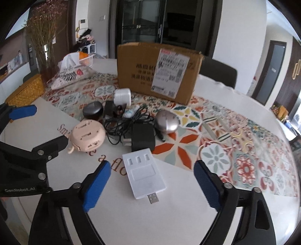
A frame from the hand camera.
| the black charger at (143,137) distance to camera | 197 millimeters. |
| nearer to lens (the bright cloth at (235,143) / point (122,85)) | The bright cloth at (235,143). |
| camera range gap the white USB hub at (145,175) over point (97,193) | 86 millimeters. |
